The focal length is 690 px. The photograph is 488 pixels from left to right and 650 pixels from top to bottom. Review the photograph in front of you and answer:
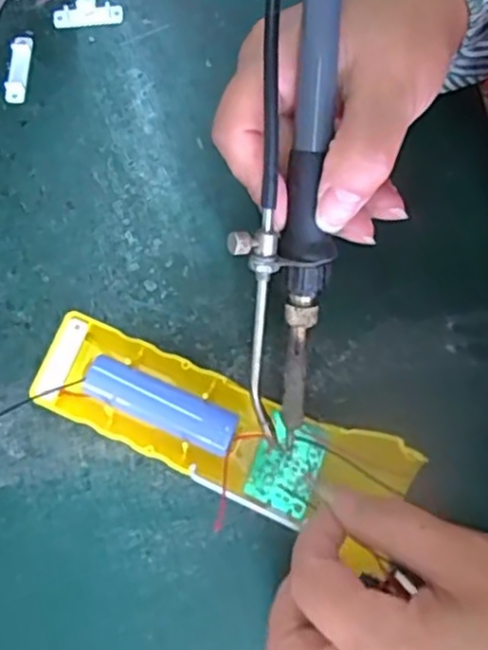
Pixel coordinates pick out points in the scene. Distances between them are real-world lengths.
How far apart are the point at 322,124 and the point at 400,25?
1.84 inches

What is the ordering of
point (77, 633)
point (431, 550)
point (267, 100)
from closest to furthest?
point (267, 100) < point (431, 550) < point (77, 633)

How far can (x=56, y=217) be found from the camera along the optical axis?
0.331m

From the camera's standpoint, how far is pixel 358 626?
0.789ft

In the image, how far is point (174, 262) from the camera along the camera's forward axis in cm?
33.1

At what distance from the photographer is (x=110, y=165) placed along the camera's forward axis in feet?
1.100

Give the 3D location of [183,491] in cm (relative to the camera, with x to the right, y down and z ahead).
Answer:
(-2.8, 6.8, 32.2)

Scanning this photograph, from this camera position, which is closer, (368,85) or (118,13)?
(368,85)

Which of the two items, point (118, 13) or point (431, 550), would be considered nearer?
point (431, 550)

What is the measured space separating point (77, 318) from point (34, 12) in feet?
0.561

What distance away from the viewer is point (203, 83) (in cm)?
34.4

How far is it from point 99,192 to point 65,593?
0.578ft

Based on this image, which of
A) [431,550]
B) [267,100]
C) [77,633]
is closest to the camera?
[267,100]

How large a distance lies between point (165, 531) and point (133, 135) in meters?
0.183

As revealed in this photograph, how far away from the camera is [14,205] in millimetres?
331

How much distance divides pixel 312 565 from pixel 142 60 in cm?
24.4

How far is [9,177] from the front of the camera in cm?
33.2

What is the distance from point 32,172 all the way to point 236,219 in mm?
105

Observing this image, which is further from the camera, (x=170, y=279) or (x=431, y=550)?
(x=170, y=279)

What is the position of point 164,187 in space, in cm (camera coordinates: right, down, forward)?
(-4.0, -7.0, 33.6)

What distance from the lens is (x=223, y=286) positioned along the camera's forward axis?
33.1cm

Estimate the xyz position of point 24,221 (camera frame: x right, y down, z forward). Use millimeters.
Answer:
(-109, -52, 330)

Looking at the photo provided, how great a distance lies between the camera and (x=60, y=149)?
334 mm
